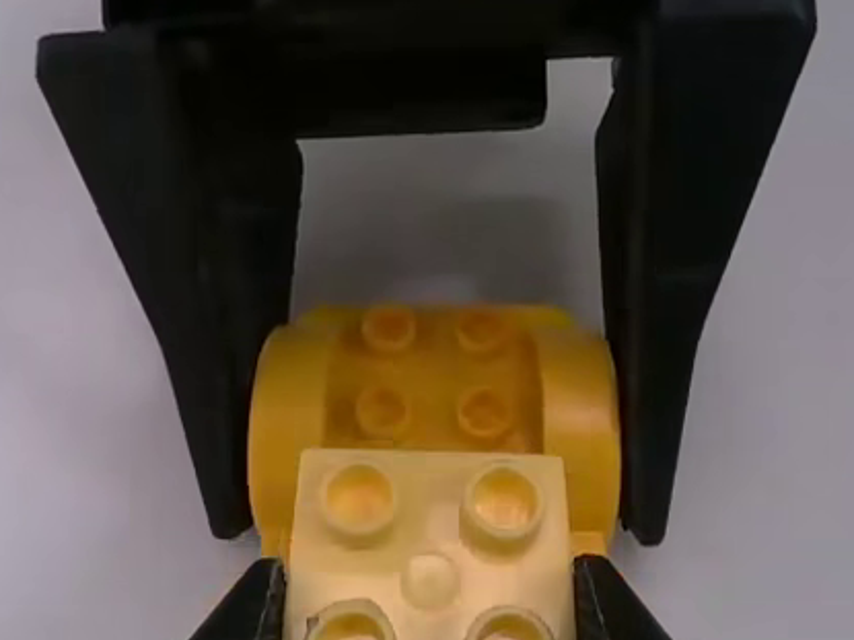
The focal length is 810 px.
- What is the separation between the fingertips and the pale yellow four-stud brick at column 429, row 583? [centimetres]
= 0.6
